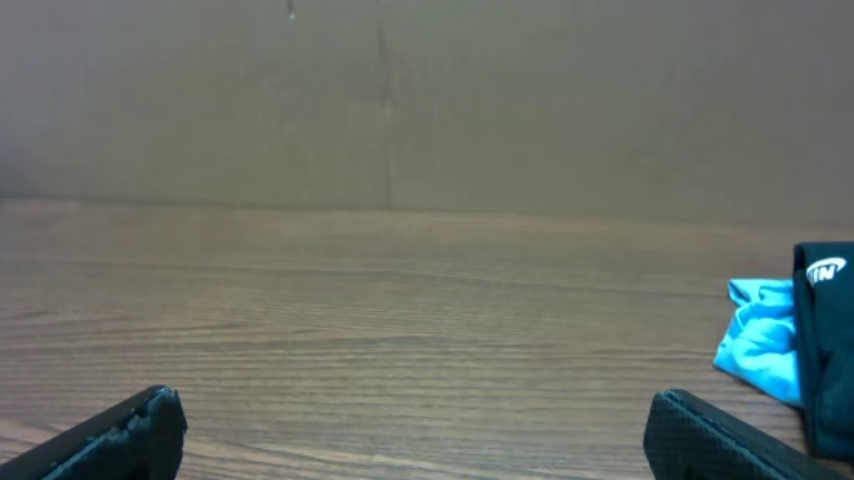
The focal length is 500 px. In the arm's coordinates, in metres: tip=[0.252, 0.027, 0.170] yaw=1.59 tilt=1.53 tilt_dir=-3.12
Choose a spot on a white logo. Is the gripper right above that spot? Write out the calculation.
White logo: at (823, 270)
Where the gripper would land: below the image
Error right in the image ~ 0.288 m
Error up in the image ~ 0.236 m
Image right, in the arm's axes = (cos(yaw), sin(yaw)) = (cos(1.59), sin(1.59)) = (-0.019, 1.000)
Image up, in the arm's axes = (-sin(yaw), cos(yaw)) = (-1.000, -0.019)
Move = error right * image right + error up * image up = 0.288 * (-0.019, 1.000) + 0.236 * (-1.000, -0.019) = (-0.241, 0.284) m
Goal = tip + move = (0.252, 0.027) + (-0.241, 0.284) = (0.011, 0.311) m
Distance to move = sqrt((-0.241)**2 + 0.284**2) = 0.372 m
Lined up (within 0.02 m)? 0.372 >= 0.02, so no
